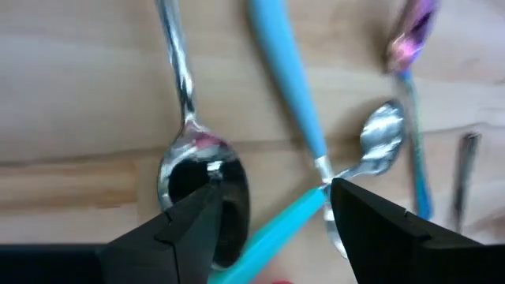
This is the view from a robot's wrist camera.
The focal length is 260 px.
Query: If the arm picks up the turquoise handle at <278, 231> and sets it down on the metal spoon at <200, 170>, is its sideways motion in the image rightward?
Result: no
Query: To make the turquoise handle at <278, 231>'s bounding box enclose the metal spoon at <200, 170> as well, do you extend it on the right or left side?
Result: left
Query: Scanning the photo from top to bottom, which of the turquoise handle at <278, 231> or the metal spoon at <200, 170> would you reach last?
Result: the turquoise handle
